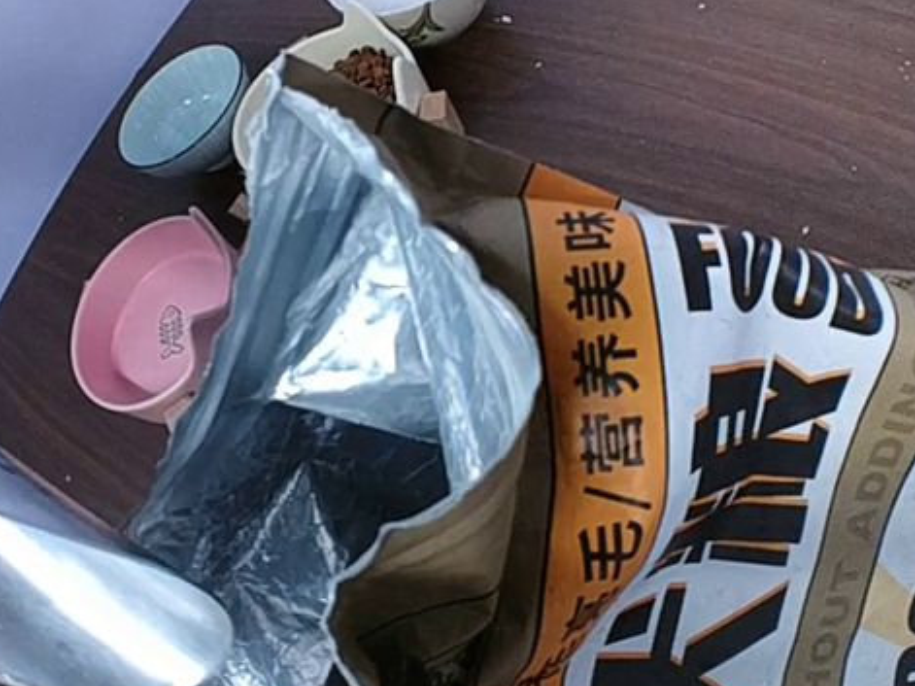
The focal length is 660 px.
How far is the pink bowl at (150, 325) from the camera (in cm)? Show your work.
Physical size ≈ 13.2 cm
Edge pixels: (109, 409), (193, 208)
Size in the image = √((193 - 109)² + (409 - 208)²) = 218 px
Distance = focal length × physical size / size in the image = 660 × 13.2 / 218 = 40.0 cm
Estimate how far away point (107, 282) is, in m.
0.417
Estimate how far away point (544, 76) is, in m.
0.393
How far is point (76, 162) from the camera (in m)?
0.614
